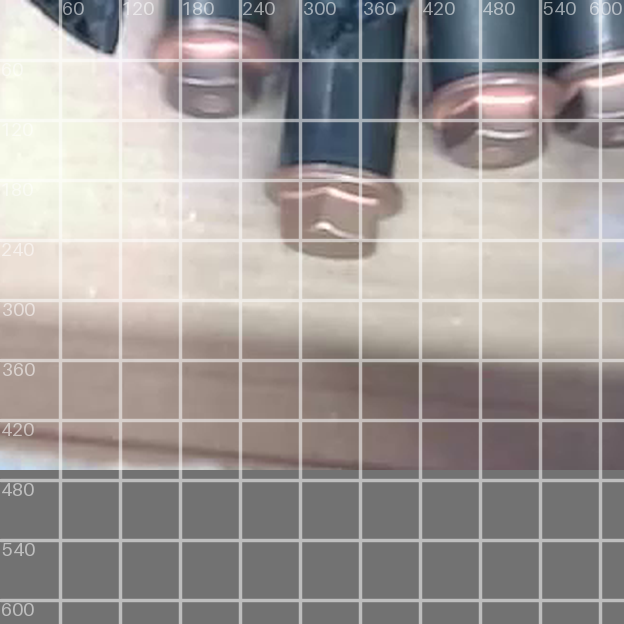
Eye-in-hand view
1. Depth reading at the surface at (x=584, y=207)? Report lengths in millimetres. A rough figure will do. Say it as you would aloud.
One hundred forty-seven millimetres.
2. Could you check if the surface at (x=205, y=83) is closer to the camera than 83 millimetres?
No.
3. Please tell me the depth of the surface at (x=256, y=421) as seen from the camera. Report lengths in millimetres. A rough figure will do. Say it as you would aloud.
One hundred thirty-four millimetres.
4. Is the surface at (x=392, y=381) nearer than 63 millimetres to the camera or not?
No.
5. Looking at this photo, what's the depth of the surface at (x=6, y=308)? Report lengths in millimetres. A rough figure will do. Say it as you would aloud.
One hundred thirty-four millimetres.
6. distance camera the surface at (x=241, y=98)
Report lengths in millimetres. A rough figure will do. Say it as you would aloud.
One hundred thirty-two millimetres.
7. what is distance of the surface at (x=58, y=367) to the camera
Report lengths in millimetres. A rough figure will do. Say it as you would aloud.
One hundred thirty-three millimetres.
